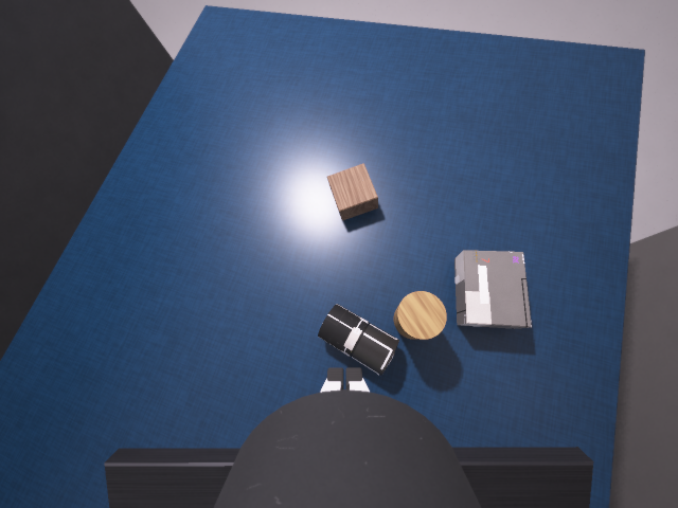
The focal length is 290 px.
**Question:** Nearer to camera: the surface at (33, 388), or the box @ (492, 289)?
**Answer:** The box @ (492, 289)

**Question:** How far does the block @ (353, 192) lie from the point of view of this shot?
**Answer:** 10.9in

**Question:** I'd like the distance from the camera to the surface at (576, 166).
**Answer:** 11.0in

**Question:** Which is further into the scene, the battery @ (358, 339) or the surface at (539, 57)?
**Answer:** The surface at (539, 57)

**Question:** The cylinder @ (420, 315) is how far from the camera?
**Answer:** 8.1in

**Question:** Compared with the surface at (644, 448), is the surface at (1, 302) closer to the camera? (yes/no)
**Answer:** Yes

